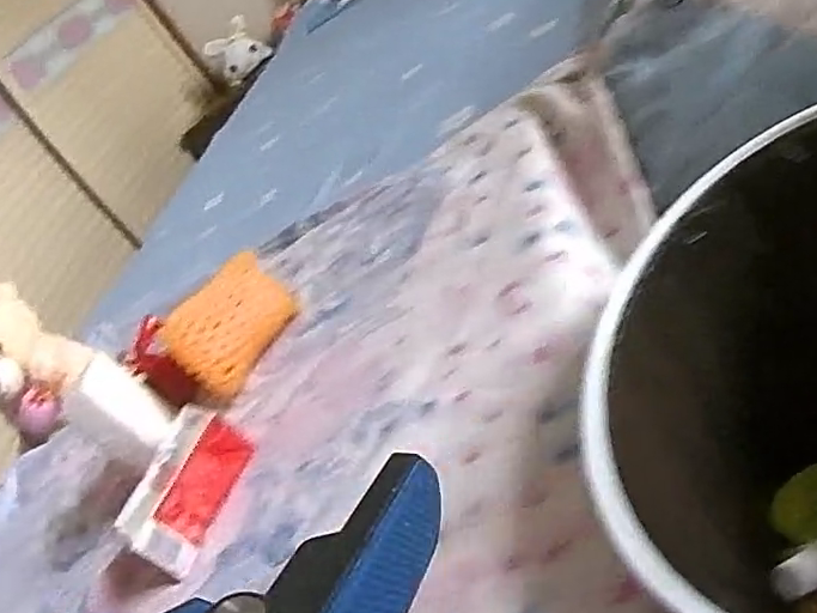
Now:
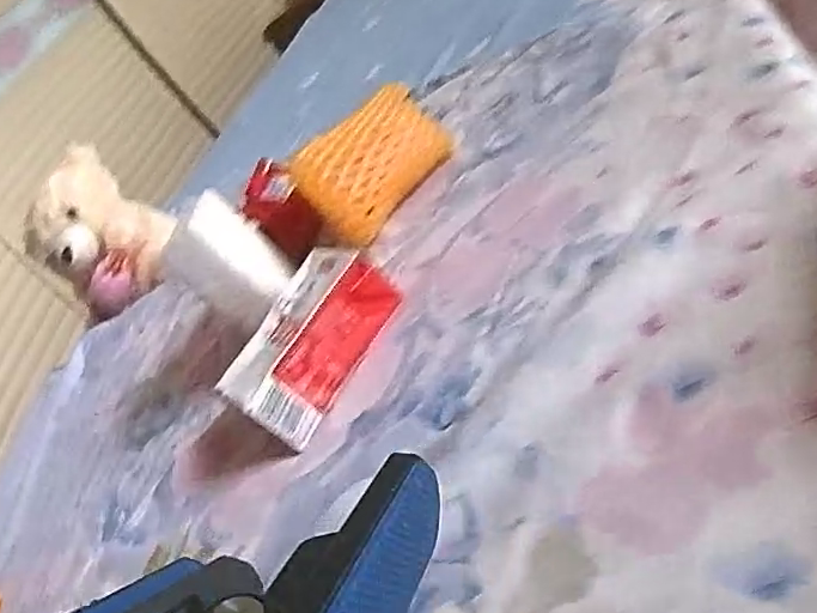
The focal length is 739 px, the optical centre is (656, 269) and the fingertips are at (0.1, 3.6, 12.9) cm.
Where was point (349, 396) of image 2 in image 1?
[216, 533]
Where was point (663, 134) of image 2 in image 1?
[447, 304]
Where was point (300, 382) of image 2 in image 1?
[178, 521]
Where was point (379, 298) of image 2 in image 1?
[235, 450]
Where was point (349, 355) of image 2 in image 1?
[216, 497]
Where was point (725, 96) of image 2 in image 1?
[497, 267]
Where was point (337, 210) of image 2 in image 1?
[203, 369]
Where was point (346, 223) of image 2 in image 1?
[211, 380]
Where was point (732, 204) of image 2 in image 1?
[480, 378]
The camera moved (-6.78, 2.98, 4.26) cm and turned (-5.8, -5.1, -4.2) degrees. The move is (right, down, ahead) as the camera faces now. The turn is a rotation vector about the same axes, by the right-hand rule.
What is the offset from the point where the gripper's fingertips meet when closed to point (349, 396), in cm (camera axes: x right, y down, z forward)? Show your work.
In image 1: (216, 533)
Lens distortion: too large to triangulate
Depth: about 27.7 cm
Right of the camera: about -12.4 cm
Down from the camera: about 5.1 cm
Offset = (right, down, depth) - fingertips = (-12.4, 5.1, 27.7) - (0.1, 3.6, 12.9) = (-12.5, 1.5, 14.8) cm
Would closing now pinch that exact spot? no
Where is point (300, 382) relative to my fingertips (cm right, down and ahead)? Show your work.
In image 1: (178, 521)
Lens distortion: too large to triangulate
Depth: about 27.1 cm
Right of the camera: about -14.3 cm
Down from the camera: about 4.6 cm
Offset = (right, down, depth) - fingertips = (-14.3, 4.6, 27.1) - (0.1, 3.6, 12.9) = (-14.4, 1.0, 14.2) cm
Would closing now pinch that exact spot? no
